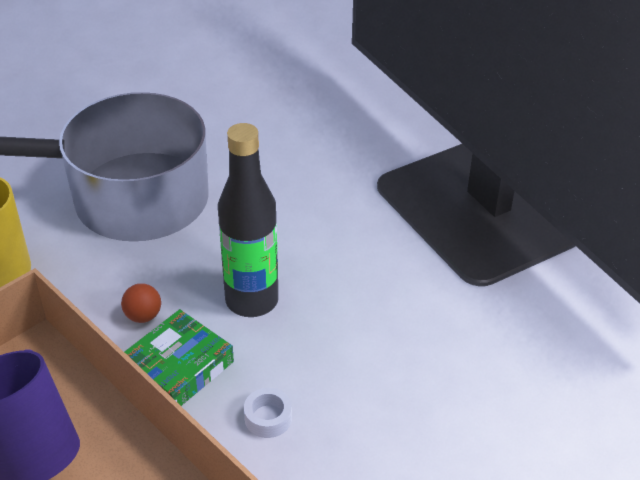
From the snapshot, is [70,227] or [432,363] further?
[70,227]

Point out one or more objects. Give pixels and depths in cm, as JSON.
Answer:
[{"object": "pot", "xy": [130, 152], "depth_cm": 131.8}, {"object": "box", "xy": [181, 355], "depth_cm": 104.6}]

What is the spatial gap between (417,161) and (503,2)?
299mm

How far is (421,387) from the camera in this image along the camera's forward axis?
1.054 metres

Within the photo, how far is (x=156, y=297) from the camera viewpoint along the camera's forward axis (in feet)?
3.602

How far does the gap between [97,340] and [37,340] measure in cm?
11.0

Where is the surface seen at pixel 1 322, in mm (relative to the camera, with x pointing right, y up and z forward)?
(-332, -86, 1070)

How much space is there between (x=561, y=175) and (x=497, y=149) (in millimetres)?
107

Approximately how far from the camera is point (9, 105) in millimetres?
1403

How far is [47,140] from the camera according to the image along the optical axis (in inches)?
46.85

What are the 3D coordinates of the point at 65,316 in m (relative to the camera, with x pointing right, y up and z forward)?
(-0.263, -0.079, 1.058)

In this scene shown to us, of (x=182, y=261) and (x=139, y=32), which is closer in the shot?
(x=182, y=261)

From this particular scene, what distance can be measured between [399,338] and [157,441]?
0.280 meters

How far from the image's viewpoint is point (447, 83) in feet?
3.930

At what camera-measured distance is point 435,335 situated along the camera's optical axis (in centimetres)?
110.6

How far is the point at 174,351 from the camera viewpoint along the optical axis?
105.0 cm

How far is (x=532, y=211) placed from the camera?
4.060 feet

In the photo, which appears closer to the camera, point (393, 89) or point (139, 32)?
point (393, 89)
